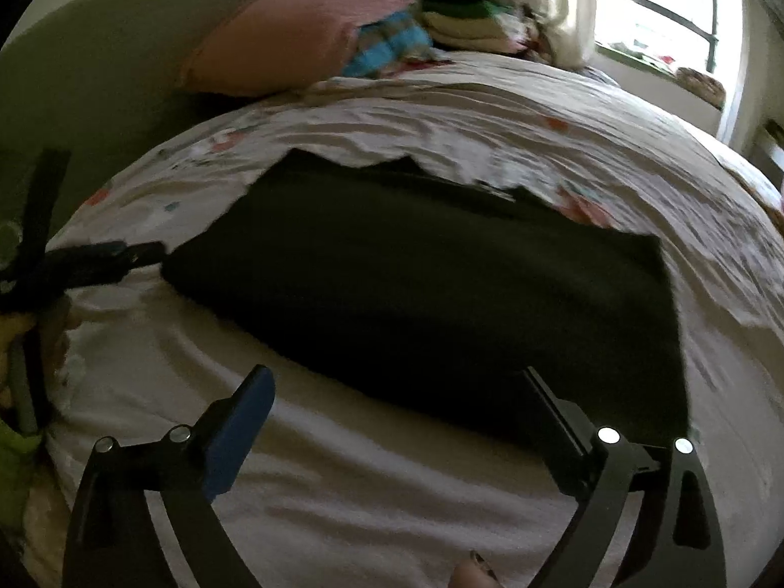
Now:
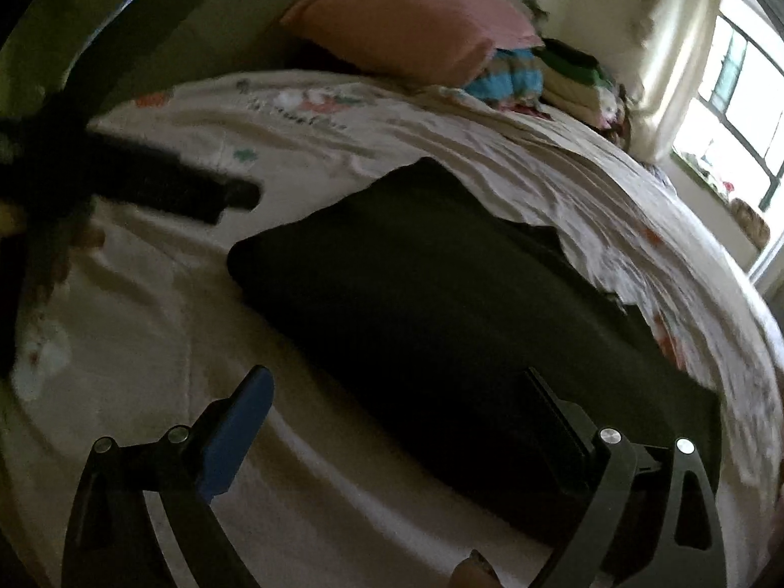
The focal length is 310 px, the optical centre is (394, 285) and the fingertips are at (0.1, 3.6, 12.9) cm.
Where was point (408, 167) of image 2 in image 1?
[278, 163]
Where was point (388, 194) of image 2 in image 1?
[260, 189]
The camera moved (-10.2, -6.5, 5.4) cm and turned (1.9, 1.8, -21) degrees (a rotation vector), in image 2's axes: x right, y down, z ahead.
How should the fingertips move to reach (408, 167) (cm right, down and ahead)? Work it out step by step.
In image 1: (278, 163)
Lens distortion: too large to triangulate
Depth by eye ≈ 26.9 cm
Right of the camera ≈ 1.3 cm
Down from the camera ≈ -10.9 cm
From the fingertips = (right, down, depth) - fingertips = (1.3, -10.9, 26.9) - (0.1, 3.6, 12.9) = (1.2, -14.5, 14.0) cm
If I closed now, would that point be between the fingertips? no
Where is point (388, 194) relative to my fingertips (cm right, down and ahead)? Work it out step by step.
In image 1: (260, 189)
Lens distortion: too large to triangulate
Depth by eye ≈ 24.0 cm
Right of the camera ≈ -0.4 cm
Down from the camera ≈ -7.3 cm
From the fingertips = (right, down, depth) - fingertips = (-0.4, -7.3, 24.0) - (0.1, 3.6, 12.9) = (-0.5, -10.9, 11.1) cm
If I closed now, would that point be between the fingertips? no
